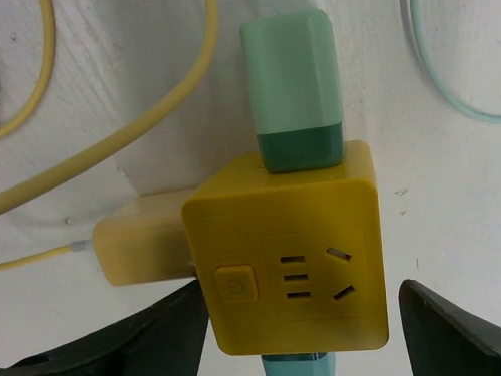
In the image, is the pale yellow plug @ (140, 243) down or up with respect to the teal plug @ (290, 48)? Format: JSON
Answer:
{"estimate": "down"}
Find the pale yellow plug @ (140, 243) in the image. Is the teal plug @ (290, 48) to the right or left of it? Format: JSON
Answer:
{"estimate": "right"}
Does the gripper undershoot the teal plug @ (290, 48) with its fingertips when it advances 60 millimeters in its pointing direction? Format: JSON
Answer:
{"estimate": false}
